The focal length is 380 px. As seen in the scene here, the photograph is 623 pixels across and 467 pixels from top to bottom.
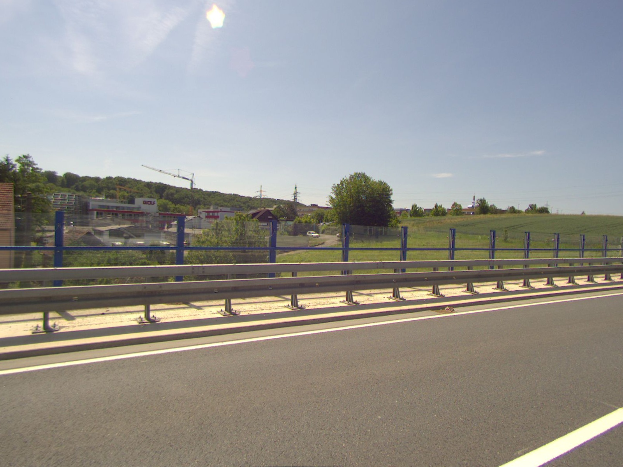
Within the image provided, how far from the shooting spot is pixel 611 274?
15.1m

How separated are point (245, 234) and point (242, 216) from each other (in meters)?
2.11

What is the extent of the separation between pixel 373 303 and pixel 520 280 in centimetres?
653

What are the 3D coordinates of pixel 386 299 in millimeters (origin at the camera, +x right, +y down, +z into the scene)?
(1565, 1332, 8171)

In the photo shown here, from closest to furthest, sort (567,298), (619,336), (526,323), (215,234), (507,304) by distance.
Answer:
(619,336) < (526,323) < (507,304) < (567,298) < (215,234)

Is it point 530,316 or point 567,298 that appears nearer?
point 530,316

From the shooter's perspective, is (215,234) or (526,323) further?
(215,234)

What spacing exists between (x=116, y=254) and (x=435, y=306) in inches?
1021

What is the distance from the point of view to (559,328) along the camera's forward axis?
21.5ft

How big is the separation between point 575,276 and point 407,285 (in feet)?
24.4

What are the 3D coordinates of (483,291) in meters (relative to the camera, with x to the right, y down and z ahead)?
(4.26, 1.39, 9.74)

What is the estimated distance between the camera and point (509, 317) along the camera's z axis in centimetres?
715

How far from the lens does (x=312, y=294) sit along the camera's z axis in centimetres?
816

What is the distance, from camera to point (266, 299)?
24.0 ft

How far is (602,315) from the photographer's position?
25.2ft

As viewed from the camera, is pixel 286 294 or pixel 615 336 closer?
pixel 615 336

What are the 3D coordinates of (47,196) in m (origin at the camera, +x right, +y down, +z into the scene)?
(-49.36, -6.64, 69.57)

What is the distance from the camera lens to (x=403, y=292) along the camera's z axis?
356 inches

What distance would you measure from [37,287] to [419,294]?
7.25 m

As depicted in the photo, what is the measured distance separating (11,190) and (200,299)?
175 feet

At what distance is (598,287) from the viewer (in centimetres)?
1211

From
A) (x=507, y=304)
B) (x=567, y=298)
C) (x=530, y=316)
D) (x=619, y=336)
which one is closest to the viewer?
(x=619, y=336)

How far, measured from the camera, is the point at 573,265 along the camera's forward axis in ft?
42.2
